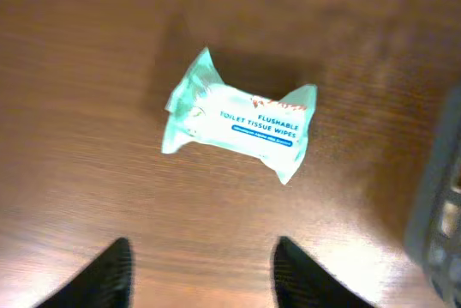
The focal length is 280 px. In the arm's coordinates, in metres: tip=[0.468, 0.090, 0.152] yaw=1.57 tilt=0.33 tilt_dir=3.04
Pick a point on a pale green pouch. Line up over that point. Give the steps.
Pale green pouch: at (236, 120)
Going straight down, the gripper lands at: (204, 168)
Gap right in the image: about 0.023 m
Gap up in the image: about 0.043 m
Image right, in the arm's axes = (cos(yaw), sin(yaw)) = (cos(1.57), sin(1.57)) = (0.001, 1.000)
Image up, in the arm's axes = (-sin(yaw), cos(yaw)) = (-1.000, 0.001)
Move = gap right * image right + gap up * image up = 0.023 * (0.001, 1.000) + 0.043 * (-1.000, 0.001) = (-0.043, 0.023) m
Target = tip + move = (0.468, 0.090) + (-0.043, 0.023) = (0.425, 0.113) m
Distance to move = sqrt((-0.043)^2 + 0.023^2) = 0.049 m
Lined up before the move (within 0.02 m)? 0.049 >= 0.02, so no
